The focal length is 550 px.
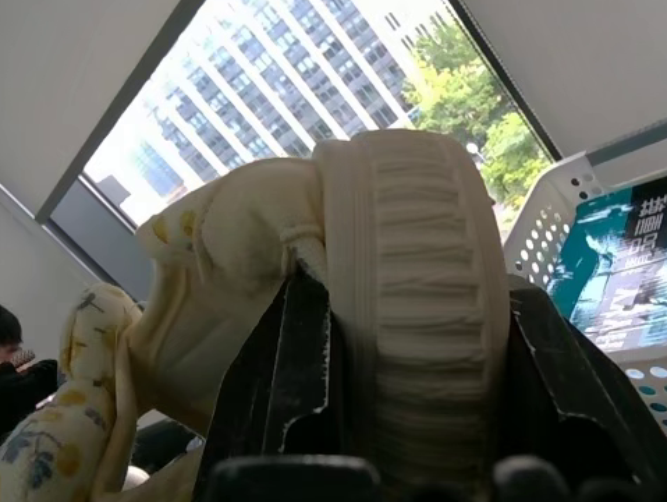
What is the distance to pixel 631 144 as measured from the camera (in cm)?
49.8

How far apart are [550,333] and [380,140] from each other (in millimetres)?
38

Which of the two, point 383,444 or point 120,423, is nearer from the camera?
point 383,444

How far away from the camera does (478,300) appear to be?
0.071 meters

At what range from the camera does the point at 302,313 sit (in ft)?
0.242

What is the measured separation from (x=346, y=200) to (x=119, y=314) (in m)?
0.076

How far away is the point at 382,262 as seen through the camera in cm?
7.3

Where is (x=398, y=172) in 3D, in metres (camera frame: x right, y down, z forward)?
(0.009, -0.011, 0.078)

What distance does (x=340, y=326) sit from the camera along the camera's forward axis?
0.243ft

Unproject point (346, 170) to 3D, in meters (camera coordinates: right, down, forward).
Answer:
(0.002, -0.012, 0.079)

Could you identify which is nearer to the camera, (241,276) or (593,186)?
(241,276)

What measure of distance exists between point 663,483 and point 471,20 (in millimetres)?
915

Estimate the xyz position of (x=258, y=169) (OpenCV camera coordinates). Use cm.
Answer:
(-1.2, -1.4, 9.2)

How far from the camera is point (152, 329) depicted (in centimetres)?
11.9

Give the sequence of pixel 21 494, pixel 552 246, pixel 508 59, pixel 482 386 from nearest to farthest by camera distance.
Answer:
pixel 482 386 < pixel 21 494 < pixel 552 246 < pixel 508 59

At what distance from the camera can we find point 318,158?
0.287 feet

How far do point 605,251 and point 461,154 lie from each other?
0.450m

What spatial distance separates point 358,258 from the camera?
7.3 cm

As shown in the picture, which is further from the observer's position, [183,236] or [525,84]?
[525,84]

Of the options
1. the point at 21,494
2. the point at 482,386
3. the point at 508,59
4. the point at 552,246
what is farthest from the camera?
the point at 508,59

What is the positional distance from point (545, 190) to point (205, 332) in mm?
493

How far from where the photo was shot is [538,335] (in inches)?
2.70

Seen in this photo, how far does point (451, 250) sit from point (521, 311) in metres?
0.013
